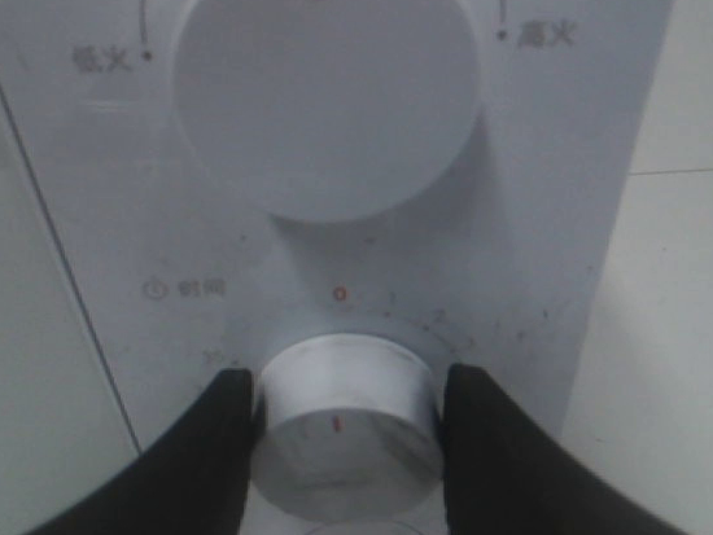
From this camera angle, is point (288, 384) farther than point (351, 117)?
Yes

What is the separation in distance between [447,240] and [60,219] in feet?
0.210

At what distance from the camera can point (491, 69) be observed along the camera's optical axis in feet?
0.307

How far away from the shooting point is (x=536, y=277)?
0.118 meters

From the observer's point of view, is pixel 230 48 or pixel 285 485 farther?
pixel 285 485

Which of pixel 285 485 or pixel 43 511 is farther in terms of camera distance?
pixel 43 511

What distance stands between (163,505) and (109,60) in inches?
2.33

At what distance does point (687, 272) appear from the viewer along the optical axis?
13.26 inches

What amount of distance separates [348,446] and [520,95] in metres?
0.065

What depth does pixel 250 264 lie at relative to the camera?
11.2 cm

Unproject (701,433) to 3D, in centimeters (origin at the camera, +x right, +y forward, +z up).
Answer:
(13.4, 25.9, -6.4)

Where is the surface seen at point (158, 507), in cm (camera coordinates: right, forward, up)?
(-2.2, 7.3, -2.7)

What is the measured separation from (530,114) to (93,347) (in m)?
0.088

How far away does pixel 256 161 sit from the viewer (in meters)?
0.083

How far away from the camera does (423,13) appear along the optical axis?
0.072 m

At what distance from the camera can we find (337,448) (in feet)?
0.378

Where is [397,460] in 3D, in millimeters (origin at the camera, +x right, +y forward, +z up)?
(7, 117, -34)

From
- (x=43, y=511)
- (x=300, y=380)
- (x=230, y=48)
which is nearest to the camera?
(x=230, y=48)

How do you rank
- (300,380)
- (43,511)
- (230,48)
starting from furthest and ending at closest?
(43,511) → (300,380) → (230,48)

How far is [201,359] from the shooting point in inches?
4.94

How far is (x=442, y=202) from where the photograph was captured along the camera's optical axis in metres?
0.106

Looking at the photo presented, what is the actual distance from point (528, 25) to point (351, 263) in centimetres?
4.7

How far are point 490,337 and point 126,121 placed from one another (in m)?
0.076
